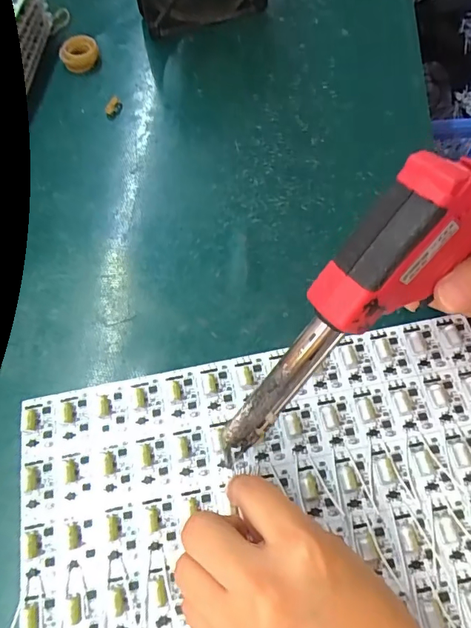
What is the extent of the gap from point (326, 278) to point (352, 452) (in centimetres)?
11.7

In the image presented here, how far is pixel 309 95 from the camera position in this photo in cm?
39.7

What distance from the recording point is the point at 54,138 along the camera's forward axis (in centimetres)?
38.4

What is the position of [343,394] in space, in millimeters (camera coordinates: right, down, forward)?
(67, 50, 285)

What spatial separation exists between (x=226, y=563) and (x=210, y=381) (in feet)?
0.38

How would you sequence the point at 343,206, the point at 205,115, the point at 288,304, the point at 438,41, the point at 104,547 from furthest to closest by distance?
the point at 438,41 → the point at 205,115 → the point at 343,206 → the point at 288,304 → the point at 104,547

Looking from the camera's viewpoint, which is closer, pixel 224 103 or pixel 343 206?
pixel 343 206

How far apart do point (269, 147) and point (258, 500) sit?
278 millimetres

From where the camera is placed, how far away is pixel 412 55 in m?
0.42

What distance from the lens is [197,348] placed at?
30.4 centimetres

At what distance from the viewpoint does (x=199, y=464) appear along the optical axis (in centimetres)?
27.0

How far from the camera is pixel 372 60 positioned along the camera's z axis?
0.41m

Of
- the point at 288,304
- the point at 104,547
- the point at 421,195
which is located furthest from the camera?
the point at 288,304

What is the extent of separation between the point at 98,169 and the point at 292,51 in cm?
21.5

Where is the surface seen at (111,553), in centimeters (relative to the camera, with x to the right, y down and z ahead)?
(-6.8, 13.1, 25.1)

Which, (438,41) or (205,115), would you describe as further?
(438,41)

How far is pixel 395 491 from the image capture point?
0.26 m

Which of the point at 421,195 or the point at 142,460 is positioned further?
the point at 142,460

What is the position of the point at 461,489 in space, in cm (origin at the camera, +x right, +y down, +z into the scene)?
(12.7, 9.8, 25.7)

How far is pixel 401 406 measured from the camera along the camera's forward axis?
0.901ft

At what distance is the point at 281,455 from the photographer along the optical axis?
270 mm

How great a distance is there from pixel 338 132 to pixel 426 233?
0.22 metres

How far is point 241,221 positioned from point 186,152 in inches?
3.40
